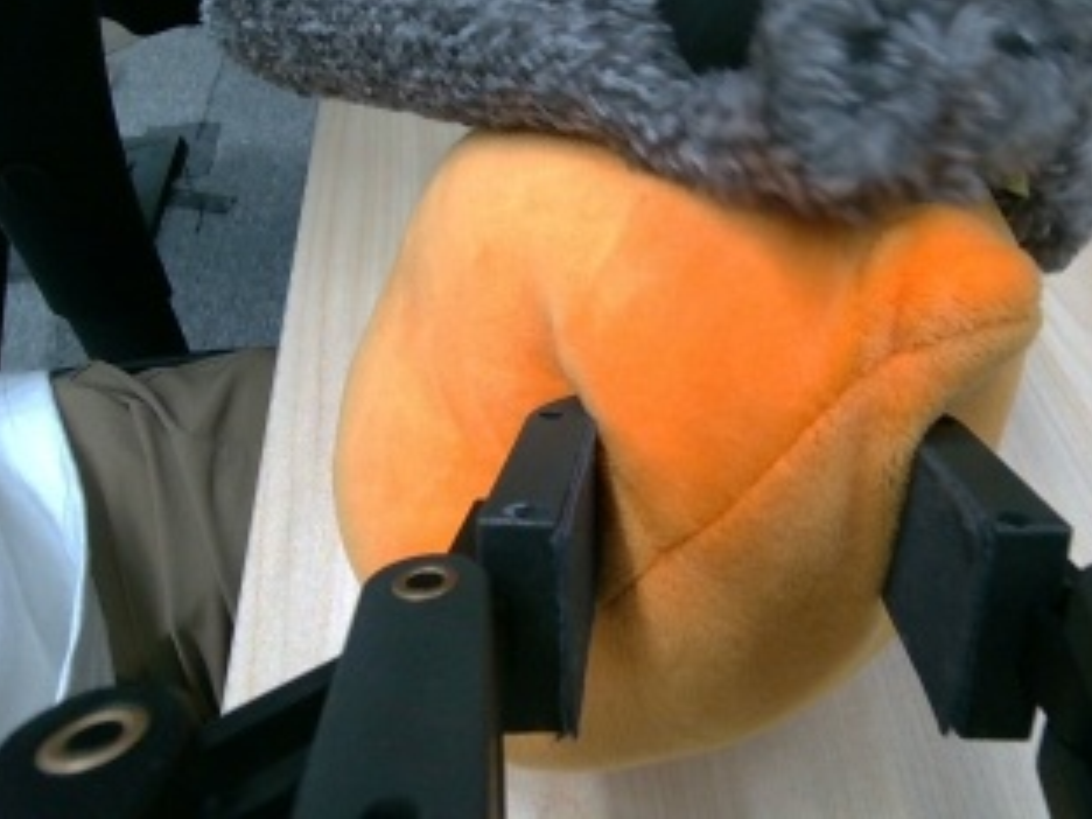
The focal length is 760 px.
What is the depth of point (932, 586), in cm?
7.9
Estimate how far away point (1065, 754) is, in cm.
6.7
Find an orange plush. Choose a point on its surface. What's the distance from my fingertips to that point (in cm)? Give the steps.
Where the fingertips would meet: pixel (721, 443), depth ≈ 11.2 cm
Orange plush: pixel (743, 330), depth ≈ 8.2 cm
Forward = object depth − fingertip depth = 8.2 − 11.2 = -3.0 cm
Right of the fingertips ≈ 0.0 cm
Down from the fingertips ≈ -1.4 cm
Straight-line distance = √(forward² + right² + down²) = √((-3.0)² + 0.0² + (-1.4)²) = 3.3 cm
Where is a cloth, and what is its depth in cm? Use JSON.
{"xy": [621, 50], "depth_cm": 10.3}
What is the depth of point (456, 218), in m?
0.10
